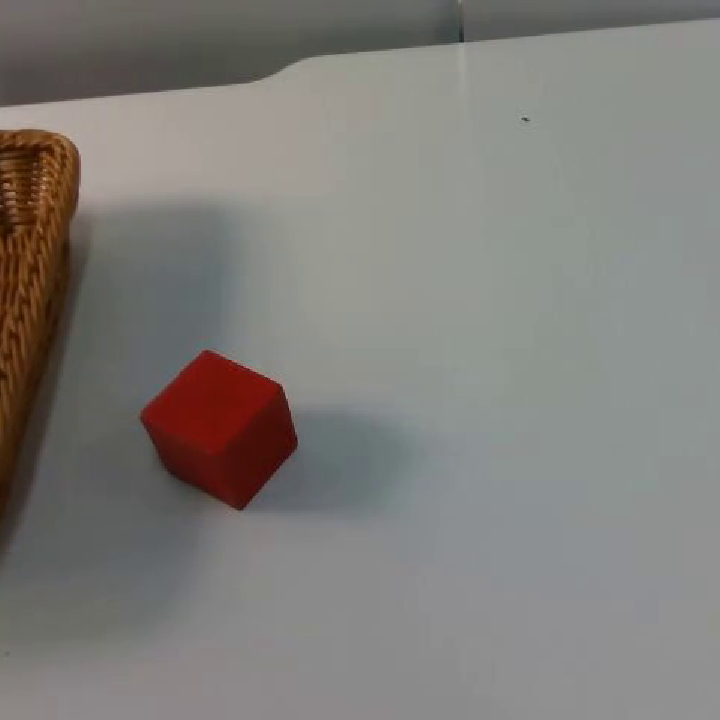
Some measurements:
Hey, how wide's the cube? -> ~6.9 centimeters
